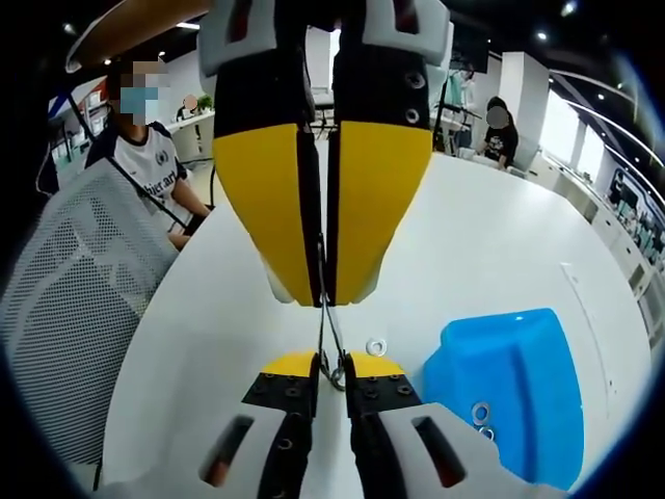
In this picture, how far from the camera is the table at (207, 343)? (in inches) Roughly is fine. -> About 6 inches.
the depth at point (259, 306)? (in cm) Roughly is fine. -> 18 centimetres from the camera.
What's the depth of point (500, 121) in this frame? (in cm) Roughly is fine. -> Close to 121 centimetres.
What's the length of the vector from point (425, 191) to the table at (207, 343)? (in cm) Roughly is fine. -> My estimate is 37 centimetres.
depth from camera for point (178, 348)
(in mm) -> It's about 137 millimetres away.
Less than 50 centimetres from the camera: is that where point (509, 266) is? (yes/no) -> Yes.
